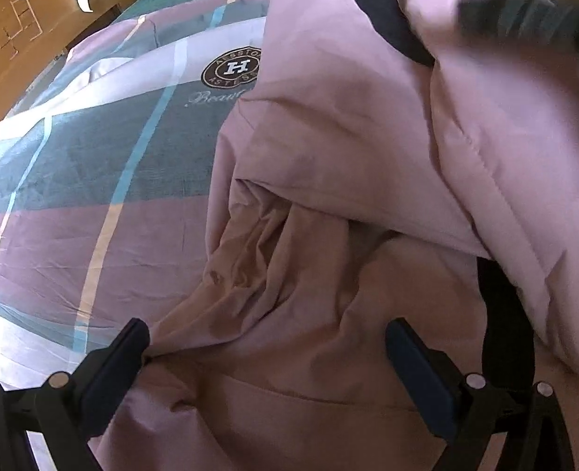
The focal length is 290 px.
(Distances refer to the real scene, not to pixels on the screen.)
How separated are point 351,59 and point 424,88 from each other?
0.04m

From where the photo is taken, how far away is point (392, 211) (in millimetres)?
120

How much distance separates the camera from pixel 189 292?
0.538ft

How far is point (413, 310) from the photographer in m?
0.11

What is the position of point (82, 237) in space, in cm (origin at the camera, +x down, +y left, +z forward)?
(0.1, 16.9, 19.2)

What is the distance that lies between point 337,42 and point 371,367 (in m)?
0.17

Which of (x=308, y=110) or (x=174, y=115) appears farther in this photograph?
(x=174, y=115)

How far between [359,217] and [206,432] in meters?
0.11

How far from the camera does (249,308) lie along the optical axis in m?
0.11

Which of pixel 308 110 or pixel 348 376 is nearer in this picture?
pixel 348 376

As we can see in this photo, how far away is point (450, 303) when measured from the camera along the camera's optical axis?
0.378 ft

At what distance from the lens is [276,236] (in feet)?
0.41

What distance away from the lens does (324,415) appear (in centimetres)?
8.8

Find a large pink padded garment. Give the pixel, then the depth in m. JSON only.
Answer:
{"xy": [359, 184], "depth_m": 0.123}

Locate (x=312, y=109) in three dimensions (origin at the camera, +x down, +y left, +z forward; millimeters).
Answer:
(-62, -12, 133)

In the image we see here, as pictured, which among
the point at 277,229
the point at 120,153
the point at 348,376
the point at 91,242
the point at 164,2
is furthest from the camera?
the point at 164,2

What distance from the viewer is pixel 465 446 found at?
0.04m

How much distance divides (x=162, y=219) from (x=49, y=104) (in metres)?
0.32
